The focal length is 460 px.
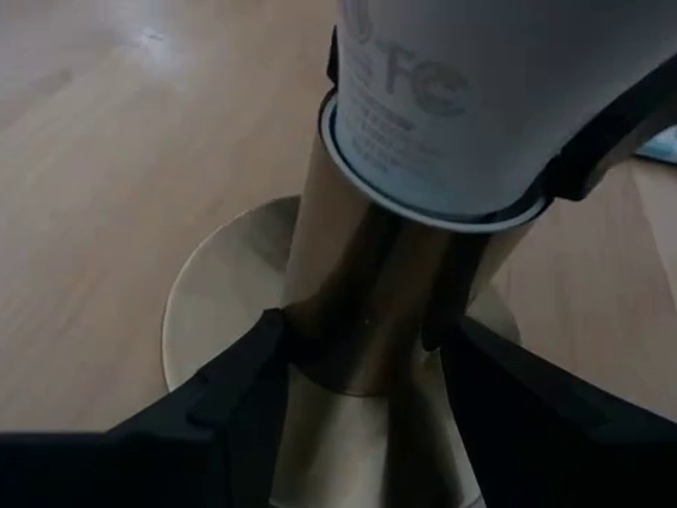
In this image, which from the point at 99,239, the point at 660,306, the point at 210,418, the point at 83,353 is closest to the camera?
the point at 210,418

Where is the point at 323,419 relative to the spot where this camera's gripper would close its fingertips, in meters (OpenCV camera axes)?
(-0.010, 0.021, 0.002)

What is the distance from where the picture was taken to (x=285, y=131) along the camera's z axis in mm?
213

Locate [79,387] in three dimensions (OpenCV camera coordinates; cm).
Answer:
(-7.1, 3.6, 12.1)

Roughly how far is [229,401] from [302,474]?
5.3 centimetres

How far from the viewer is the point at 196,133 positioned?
20.1cm

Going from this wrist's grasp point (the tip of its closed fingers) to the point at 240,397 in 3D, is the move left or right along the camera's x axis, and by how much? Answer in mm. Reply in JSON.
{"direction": "left", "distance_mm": 21}

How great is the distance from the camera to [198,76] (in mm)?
230

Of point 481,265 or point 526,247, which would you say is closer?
point 481,265

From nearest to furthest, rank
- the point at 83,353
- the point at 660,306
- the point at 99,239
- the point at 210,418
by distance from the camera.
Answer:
the point at 210,418 < the point at 83,353 < the point at 99,239 < the point at 660,306

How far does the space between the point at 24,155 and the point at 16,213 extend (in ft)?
0.103

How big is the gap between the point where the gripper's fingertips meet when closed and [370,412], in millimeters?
20

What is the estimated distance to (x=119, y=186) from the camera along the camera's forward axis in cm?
17.0

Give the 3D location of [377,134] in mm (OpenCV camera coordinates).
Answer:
(5, -16, 62)

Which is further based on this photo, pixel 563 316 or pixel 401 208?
pixel 563 316

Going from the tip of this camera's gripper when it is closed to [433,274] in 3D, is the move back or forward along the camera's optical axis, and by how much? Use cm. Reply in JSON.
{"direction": "back", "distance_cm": 3.2}

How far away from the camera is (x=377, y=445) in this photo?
0.111 m

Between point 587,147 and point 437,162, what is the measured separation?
0.027 metres

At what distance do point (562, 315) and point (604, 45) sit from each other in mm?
146

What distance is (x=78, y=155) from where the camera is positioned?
0.177m

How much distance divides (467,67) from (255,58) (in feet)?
0.756

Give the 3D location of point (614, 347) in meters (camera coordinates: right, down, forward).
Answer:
(0.100, 0.034, 0.167)

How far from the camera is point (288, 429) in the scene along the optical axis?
11.0cm

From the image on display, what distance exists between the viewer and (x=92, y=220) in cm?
15.7

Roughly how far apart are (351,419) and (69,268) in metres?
0.102

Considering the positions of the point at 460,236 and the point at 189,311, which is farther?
the point at 189,311

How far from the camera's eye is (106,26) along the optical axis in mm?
246
